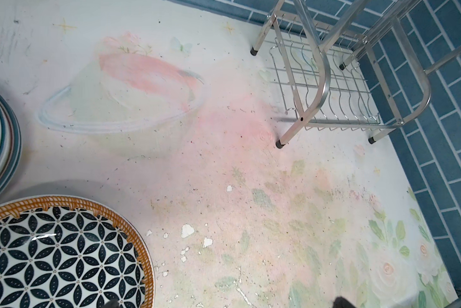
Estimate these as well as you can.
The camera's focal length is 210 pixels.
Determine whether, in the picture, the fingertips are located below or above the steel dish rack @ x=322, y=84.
below
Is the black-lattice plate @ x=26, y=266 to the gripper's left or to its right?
left
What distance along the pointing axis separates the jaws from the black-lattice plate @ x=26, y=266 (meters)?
0.103 m
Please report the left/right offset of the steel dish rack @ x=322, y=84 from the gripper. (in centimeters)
14.4 cm right
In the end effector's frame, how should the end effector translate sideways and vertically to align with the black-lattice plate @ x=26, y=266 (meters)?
0.213 m left, 0.091 m down
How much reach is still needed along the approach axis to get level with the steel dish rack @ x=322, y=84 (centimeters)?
28.2 cm
